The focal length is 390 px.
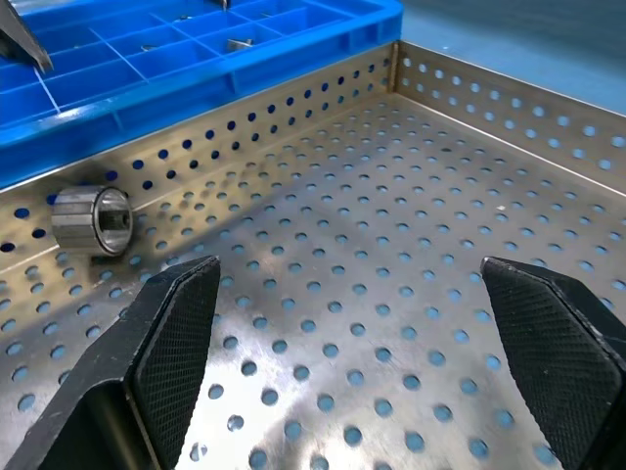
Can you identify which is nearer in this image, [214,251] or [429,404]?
[429,404]

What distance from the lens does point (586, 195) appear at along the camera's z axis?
21.9 cm

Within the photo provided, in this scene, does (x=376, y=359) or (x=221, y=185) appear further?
(x=221, y=185)

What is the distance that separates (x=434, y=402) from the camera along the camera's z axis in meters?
0.145

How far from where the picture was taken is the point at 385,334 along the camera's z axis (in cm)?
16.6

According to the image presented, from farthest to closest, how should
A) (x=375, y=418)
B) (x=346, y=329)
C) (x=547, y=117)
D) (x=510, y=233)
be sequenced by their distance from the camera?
(x=547, y=117) > (x=510, y=233) > (x=346, y=329) > (x=375, y=418)

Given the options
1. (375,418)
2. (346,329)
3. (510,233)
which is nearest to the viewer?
(375,418)

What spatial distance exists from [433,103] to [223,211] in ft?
0.593

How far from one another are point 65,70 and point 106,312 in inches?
9.27

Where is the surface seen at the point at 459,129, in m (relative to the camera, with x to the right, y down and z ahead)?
(0.108, -0.075, 0.275)

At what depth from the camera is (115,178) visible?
21.6 cm

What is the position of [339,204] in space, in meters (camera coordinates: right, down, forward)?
(0.019, -0.018, 0.227)

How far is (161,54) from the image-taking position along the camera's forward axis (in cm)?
30.4

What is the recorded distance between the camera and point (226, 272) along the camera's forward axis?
7.70 inches

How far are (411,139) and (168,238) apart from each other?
0.568 ft

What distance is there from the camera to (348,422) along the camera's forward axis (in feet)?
0.465

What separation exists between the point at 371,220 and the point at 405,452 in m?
0.117

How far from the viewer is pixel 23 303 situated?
186 mm

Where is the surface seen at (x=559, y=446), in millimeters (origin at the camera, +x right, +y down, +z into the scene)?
(45, 38, 69)

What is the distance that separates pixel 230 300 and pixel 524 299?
132mm

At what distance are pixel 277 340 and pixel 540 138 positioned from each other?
205 mm

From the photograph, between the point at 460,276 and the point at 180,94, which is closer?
the point at 460,276

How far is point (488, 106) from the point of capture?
0.259m
